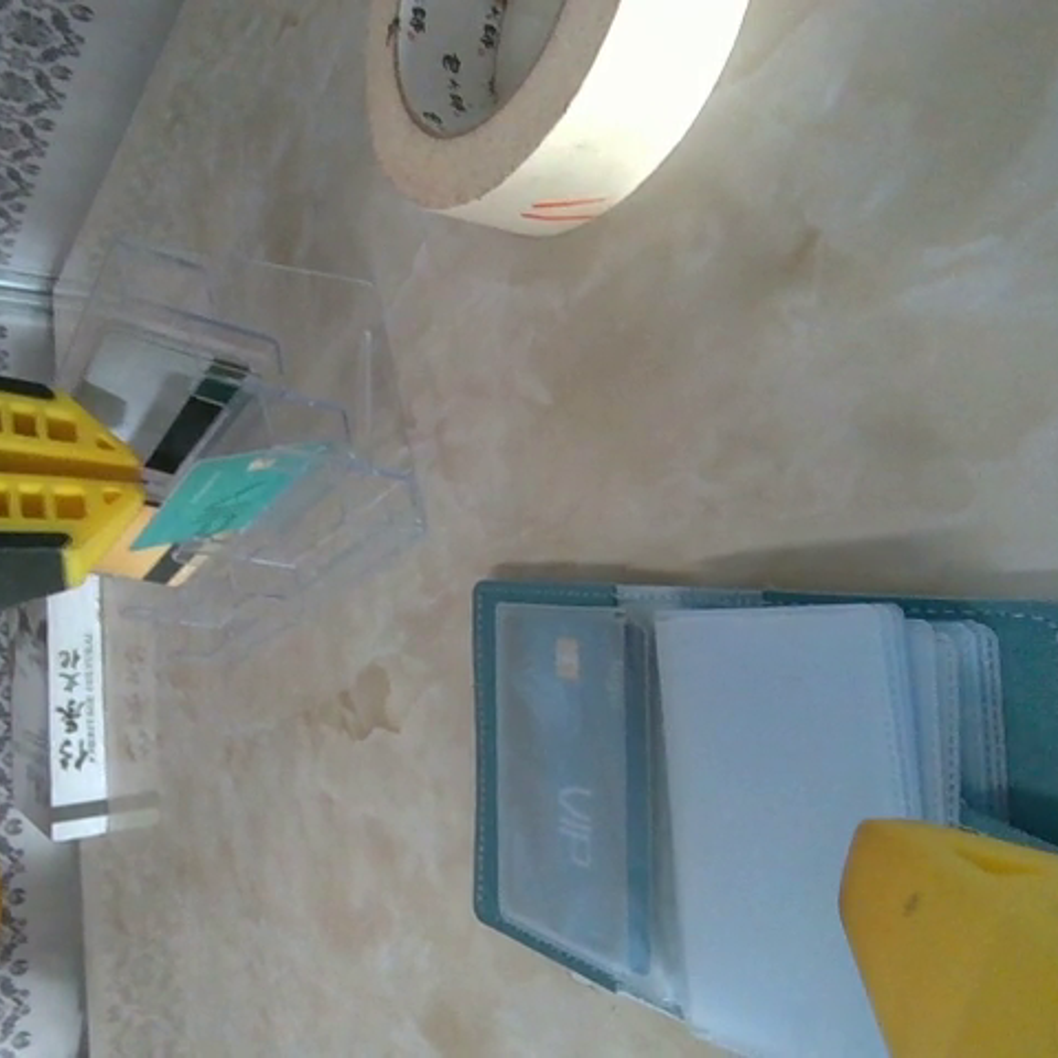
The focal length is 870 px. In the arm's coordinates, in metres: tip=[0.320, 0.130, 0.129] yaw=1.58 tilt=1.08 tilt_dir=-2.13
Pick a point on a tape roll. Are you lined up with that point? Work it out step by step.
Tape roll: pixel (521, 115)
Where the gripper would land, going straight down: (920, 756)
Gap right in the image ≈ -0.075 m
Gap up in the image ≈ 0.141 m
Image right, in the arm's axes = (cos(yaw), sin(yaw)) = (cos(1.58), sin(1.58)) = (-0.009, 1.000)
Image up, in the arm's axes = (-sin(yaw), cos(yaw)) = (-1.000, -0.009)
Move = gap right × image right + gap up × image up = -0.075 × (-0.009, 1.000) + 0.141 × (-1.000, -0.009) = (-0.140, -0.076) m
Target = tip + move = (0.320, 0.130) + (-0.140, -0.076) = (0.180, 0.054) m
Distance to move = √((-0.140)² + (-0.076)²) = 0.159 m
Lined up (within 0.02 m)? 0.159 ≥ 0.02, so no
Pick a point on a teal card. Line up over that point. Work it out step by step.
Teal card: pixel (228, 490)
Where the gripper would land, going straight down: (920, 756)
Gap right in the image ≈ -0.216 m
Gap up in the image ≈ 0.063 m
Image right, in the arm's axes = (cos(yaw), sin(yaw)) = (cos(1.58), sin(1.58)) = (-0.009, 1.000)
Image up, in the arm's axes = (-sin(yaw), cos(yaw)) = (-1.000, -0.009)
Move = gap right × image right + gap up × image up = -0.216 × (-0.009, 1.000) + 0.063 × (-1.000, -0.009) = (-0.061, -0.217) m
Target = tip + move = (0.320, 0.130) + (-0.061, -0.217) = (0.259, -0.087) m
Distance to move = √((-0.061)² + (-0.217)²) = 0.225 m
Lined up before the move (within 0.02 m)? 0.225 ≥ 0.02, so no
